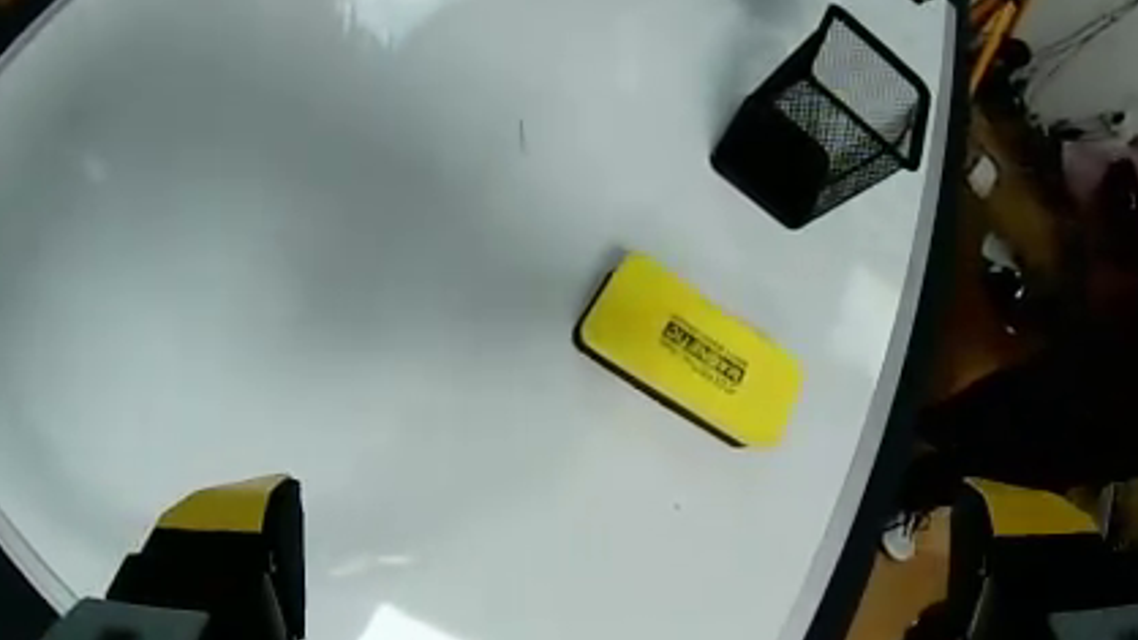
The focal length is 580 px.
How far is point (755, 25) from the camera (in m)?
0.40
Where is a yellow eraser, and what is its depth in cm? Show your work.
Location: (646, 325)
Edges: (664, 401), (723, 313)
Span in the image = √((723 − 664)² + (401 − 313)²) = 106 px
True span ≈ 5.1 cm
Depth = focal length × true span / span in the image = 580 × 5.1 / 106 = 27.9 cm
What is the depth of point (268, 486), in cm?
7.9
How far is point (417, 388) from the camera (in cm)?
23.1
